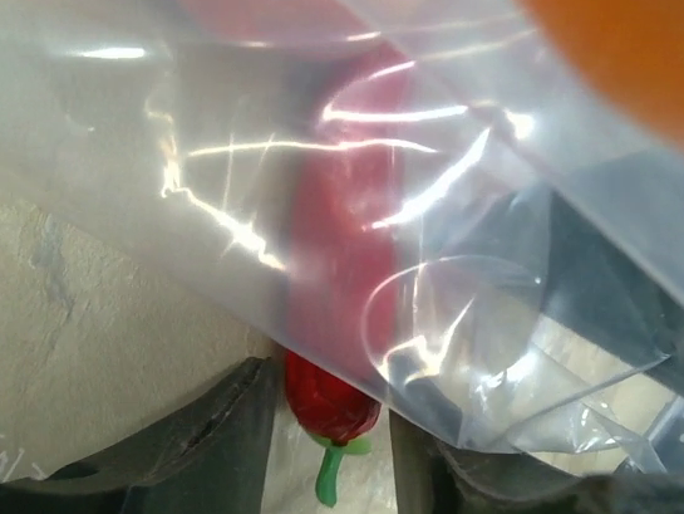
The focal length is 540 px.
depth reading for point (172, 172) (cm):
13.0
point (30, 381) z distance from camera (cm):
11.9
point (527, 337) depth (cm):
15.0
